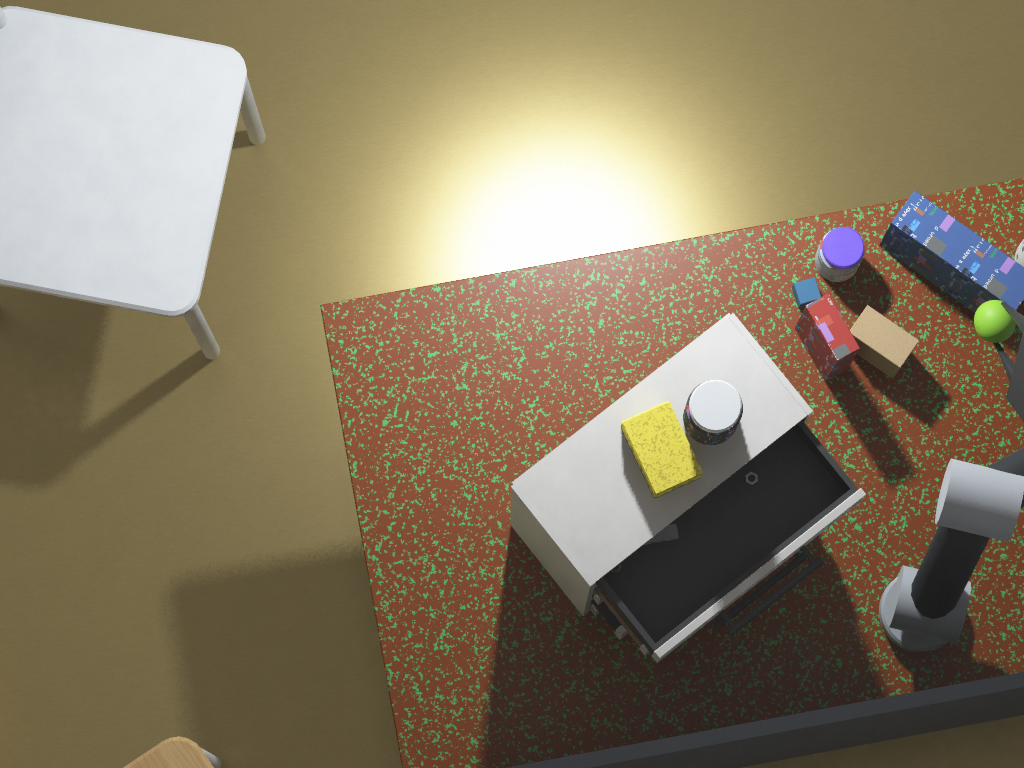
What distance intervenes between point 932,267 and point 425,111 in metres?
1.13

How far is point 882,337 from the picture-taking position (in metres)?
4.64

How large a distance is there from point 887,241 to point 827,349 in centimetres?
23.4

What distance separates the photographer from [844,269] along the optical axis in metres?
4.67

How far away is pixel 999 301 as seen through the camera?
14.878ft

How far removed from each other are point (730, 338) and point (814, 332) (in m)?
0.33

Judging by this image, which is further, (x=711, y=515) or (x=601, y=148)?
(x=601, y=148)

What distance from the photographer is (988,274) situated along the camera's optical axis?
180.83 inches

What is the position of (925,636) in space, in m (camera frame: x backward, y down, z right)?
(-4.626, 0.368, 0.602)

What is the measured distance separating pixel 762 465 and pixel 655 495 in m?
0.20

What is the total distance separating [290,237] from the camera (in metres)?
5.41

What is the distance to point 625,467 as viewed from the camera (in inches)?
168.54

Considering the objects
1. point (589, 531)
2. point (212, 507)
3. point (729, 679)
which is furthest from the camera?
point (212, 507)

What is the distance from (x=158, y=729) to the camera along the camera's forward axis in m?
5.27

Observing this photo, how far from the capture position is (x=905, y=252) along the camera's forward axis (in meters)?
4.70

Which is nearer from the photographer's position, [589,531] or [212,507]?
[589,531]

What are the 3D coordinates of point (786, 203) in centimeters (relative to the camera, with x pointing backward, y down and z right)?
(-542.1, -30.8, 46.8)
